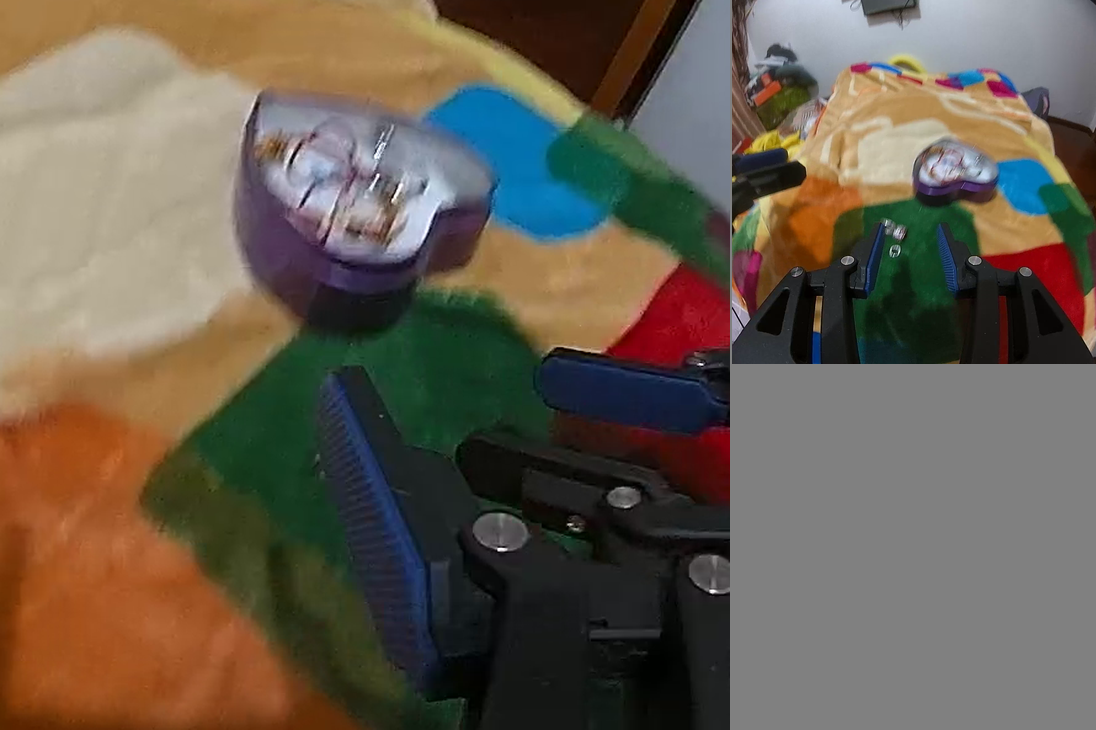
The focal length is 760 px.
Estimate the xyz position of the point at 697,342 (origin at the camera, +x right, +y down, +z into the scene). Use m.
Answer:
(0.142, -0.002, 0.301)

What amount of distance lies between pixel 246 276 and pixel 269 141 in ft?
0.175

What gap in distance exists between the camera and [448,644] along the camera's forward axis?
7.8 centimetres

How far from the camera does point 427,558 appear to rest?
0.281 ft

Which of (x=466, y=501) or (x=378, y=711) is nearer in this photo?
(x=466, y=501)

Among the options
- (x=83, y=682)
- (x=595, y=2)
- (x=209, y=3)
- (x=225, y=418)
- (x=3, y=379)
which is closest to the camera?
(x=83, y=682)

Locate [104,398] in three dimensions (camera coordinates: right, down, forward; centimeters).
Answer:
(-7.6, 1.1, 21.5)

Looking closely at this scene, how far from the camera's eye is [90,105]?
0.286 meters

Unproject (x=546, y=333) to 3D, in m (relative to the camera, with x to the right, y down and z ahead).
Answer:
(0.069, -0.010, 0.281)

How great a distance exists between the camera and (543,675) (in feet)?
0.226

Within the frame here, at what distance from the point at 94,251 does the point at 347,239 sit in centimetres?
8.8

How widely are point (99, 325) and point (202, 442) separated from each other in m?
0.051

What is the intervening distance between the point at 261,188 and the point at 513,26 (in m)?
1.615

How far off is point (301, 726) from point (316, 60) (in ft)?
0.958

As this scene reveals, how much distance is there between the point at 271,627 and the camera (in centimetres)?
18.4

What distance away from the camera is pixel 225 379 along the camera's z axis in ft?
0.769

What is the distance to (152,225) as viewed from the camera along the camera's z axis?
10.37 inches

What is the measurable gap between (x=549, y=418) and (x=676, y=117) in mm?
1179

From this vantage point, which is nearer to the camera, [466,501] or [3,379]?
[466,501]

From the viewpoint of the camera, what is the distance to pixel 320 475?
0.225 metres

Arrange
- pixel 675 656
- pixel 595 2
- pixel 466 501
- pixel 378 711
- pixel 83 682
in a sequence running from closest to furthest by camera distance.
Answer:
pixel 675 656
pixel 466 501
pixel 83 682
pixel 378 711
pixel 595 2

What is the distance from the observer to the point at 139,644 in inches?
6.15

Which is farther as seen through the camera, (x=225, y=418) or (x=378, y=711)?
(x=225, y=418)
